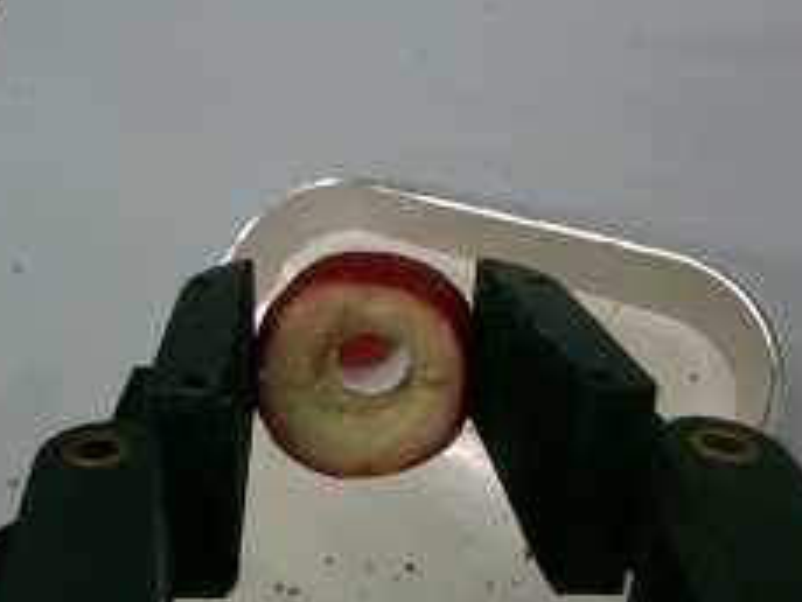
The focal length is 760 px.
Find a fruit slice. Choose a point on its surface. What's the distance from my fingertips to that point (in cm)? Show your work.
Where the fingertips would meet: pixel (360, 316), depth ≈ 11.2 cm
Fruit slice: pixel (365, 323), depth ≈ 8.7 cm
Ahead = object depth - fingertip depth = 8.7 - 11.2 = -2.5 cm
Right of the fingertips ≈ -0.1 cm
Down from the fingertips ≈ -0.1 cm
Distance = sqrt(ahead^2 + right^2 + down^2) = sqrt((-2.5)^2 + (-0.1)^2 + (-0.1)^2) = 2.5 cm
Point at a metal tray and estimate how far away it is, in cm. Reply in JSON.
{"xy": [390, 596], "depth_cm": 17.4}
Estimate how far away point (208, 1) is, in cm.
35.5
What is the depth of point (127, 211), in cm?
30.4
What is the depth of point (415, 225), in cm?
21.6
